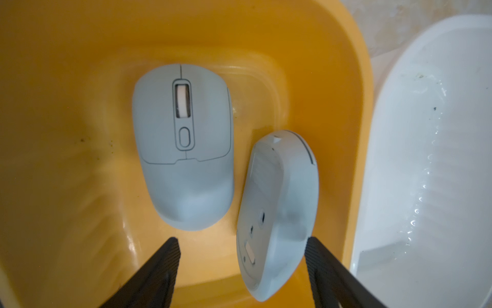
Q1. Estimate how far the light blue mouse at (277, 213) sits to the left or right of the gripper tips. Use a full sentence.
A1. The lateral shift required before the jaws line up with the light blue mouse at (277, 213) is 0.7 inches to the right.

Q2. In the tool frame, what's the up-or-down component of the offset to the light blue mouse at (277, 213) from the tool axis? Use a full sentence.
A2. In the eye-in-hand camera, the up/down gap between the gripper's aim and the light blue mouse at (277, 213) is 0.6 inches up.

